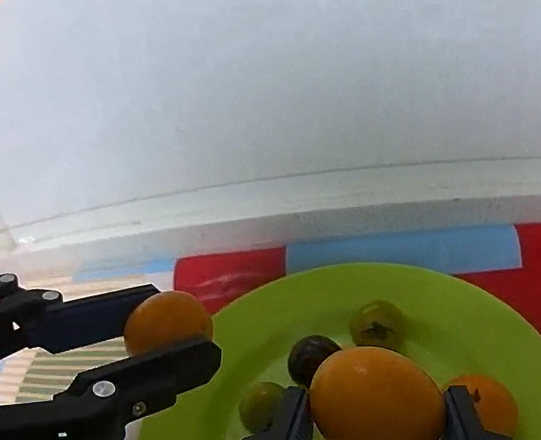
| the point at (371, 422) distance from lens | 9.8 cm |
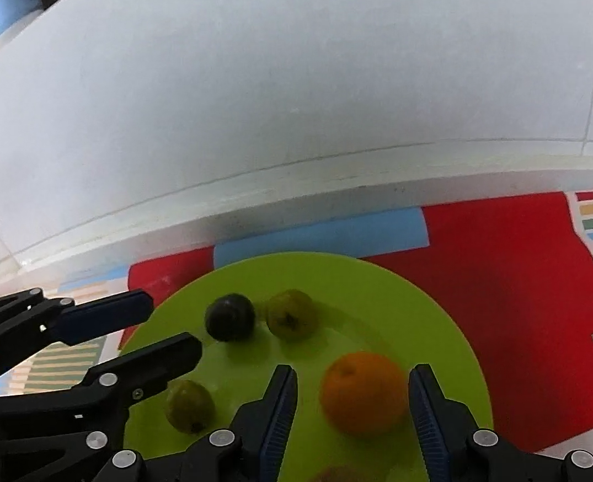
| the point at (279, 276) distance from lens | 21.9 cm |
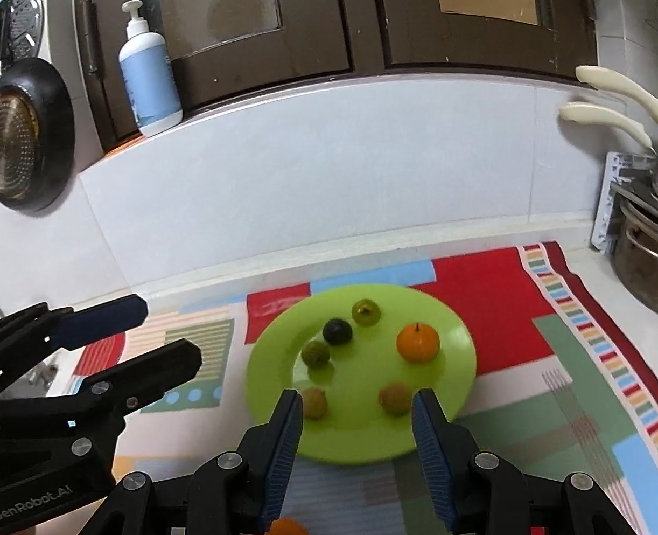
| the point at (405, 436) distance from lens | 22.6 cm |
